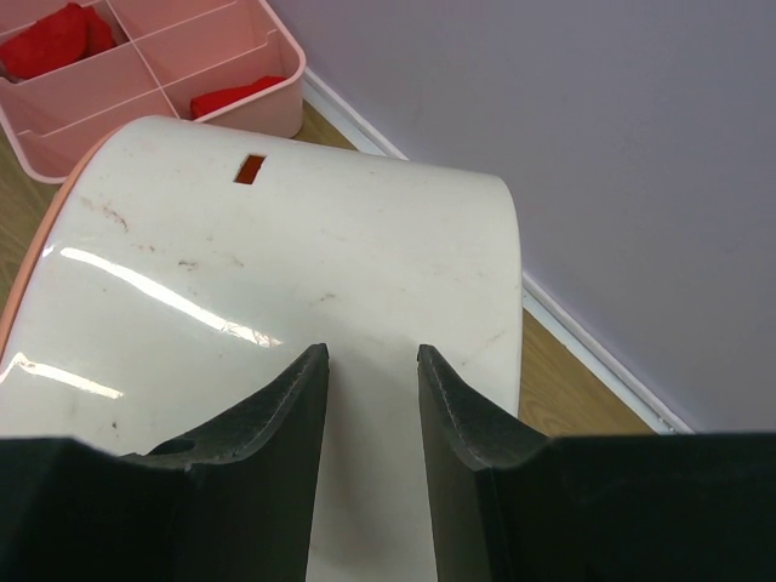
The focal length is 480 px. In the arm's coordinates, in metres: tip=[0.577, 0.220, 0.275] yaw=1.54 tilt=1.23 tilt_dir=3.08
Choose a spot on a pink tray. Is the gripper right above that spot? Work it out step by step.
Pink tray: pixel (184, 49)
Where the gripper would land: (371, 356)
Gap right in the image ≈ -0.167 m
Gap up in the image ≈ 0.339 m
Image right, in the arm's axes = (cos(yaw), sin(yaw)) = (cos(1.54), sin(1.54)) = (0.031, 1.000)
Image up, in the arm's axes = (-sin(yaw), cos(yaw)) = (-1.000, 0.031)
Move = gap right · image right + gap up · image up = -0.167 · (0.031, 1.000) + 0.339 · (-1.000, 0.031) = (-0.344, -0.156) m
New position = tip + move = (0.577, 0.220) + (-0.344, -0.156) = (0.233, 0.064) m
Length of the move = √((-0.344)² + (-0.156)²) = 0.378 m
Lined up (within 0.02 m)? 0.378 ≥ 0.02, so no
